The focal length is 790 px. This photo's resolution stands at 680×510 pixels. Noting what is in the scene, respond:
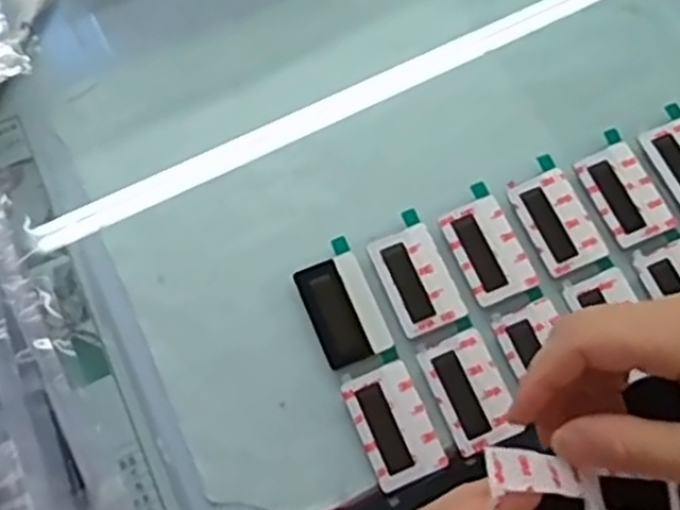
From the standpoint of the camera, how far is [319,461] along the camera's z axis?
15.23 inches

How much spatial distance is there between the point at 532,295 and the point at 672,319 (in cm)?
12.2

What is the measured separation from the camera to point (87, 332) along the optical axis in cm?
40.2

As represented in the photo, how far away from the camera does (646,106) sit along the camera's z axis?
1.455 feet

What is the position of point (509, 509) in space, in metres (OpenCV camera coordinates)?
(0.061, 0.091, 0.290)

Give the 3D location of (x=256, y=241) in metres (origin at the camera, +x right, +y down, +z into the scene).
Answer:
(-0.044, -0.007, 0.413)

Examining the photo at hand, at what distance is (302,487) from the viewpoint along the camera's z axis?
1.260 feet

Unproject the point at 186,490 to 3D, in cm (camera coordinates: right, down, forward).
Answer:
(-7.4, 11.2, 38.4)

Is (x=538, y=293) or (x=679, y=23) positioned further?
(x=679, y=23)

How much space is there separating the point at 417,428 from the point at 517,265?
9.9 centimetres

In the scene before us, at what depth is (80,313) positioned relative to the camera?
1.330 ft

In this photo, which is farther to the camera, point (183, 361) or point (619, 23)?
point (619, 23)

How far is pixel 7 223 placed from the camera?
410 millimetres

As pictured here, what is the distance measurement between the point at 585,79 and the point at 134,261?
0.894 feet

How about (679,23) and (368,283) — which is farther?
(679,23)

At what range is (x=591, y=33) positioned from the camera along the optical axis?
455 mm

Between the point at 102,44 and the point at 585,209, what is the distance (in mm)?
292

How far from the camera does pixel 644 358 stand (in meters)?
0.29

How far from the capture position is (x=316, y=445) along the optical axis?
0.39 meters

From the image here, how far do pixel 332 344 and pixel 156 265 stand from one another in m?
0.10

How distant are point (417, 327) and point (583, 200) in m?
0.12
